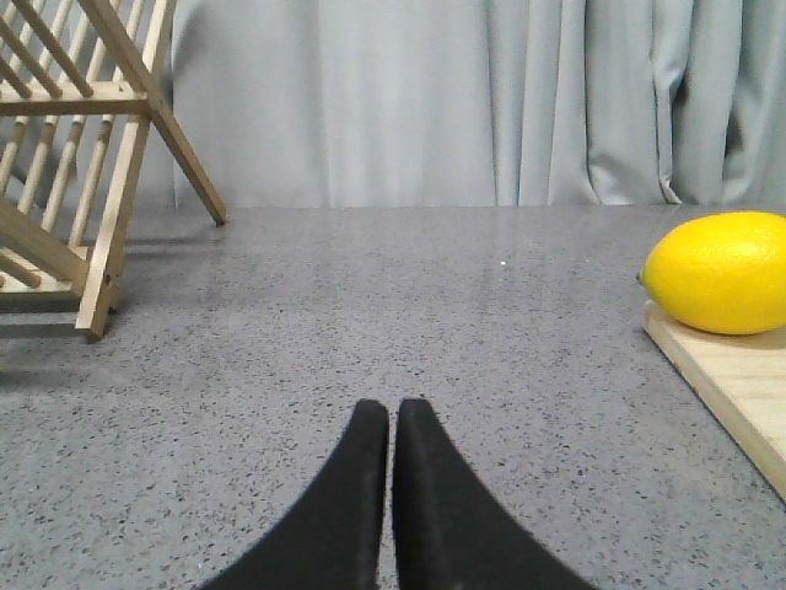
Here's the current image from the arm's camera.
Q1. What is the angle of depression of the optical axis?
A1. 23°.

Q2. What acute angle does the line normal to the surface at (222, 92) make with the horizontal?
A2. 3°.

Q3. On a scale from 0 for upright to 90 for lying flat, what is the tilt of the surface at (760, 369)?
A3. 90°.

